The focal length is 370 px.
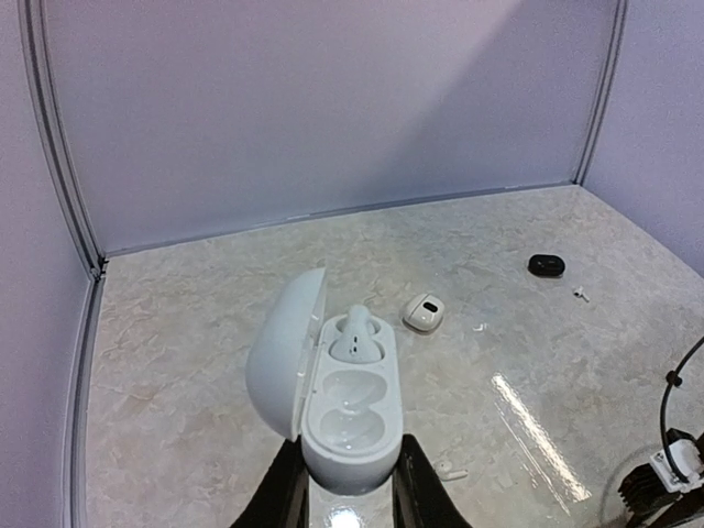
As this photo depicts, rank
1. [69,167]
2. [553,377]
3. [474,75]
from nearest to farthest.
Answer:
[553,377]
[69,167]
[474,75]

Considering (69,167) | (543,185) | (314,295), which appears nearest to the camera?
(314,295)

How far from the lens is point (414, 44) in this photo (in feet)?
1.845

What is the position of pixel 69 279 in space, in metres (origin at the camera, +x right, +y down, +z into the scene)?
(-0.421, 0.032, 0.459)

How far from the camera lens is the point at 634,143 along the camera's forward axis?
29.02 inches

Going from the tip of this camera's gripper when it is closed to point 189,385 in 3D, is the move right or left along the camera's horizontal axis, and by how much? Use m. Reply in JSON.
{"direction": "left", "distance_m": 0.175}

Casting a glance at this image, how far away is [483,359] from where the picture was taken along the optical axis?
0.420m

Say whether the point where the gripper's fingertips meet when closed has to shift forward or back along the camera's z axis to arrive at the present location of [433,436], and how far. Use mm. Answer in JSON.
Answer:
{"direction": "forward", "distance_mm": 247}

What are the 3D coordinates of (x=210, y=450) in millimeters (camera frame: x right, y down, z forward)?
(-133, 185, 313)

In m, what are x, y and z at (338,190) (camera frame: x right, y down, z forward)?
(-0.019, -0.125, 0.681)

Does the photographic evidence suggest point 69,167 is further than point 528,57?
No

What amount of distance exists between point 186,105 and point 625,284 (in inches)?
31.04

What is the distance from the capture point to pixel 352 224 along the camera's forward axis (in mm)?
644

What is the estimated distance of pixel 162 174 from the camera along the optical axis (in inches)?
21.19

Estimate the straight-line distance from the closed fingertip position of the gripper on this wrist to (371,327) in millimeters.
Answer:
37

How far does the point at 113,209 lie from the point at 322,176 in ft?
1.211

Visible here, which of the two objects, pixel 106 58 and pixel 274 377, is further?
pixel 106 58

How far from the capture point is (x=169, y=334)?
424 millimetres

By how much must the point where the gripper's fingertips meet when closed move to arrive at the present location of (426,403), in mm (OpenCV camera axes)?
(82, 100, 279)

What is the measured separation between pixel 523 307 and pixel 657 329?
0.254m

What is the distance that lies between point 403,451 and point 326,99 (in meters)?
0.578

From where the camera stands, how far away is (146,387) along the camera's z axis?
360 mm

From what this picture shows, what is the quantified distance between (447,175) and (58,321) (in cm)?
74.4

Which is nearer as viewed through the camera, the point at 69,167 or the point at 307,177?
the point at 69,167

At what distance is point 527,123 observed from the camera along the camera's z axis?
75.3 centimetres

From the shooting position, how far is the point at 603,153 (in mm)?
841

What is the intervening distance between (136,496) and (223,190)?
47.5 centimetres
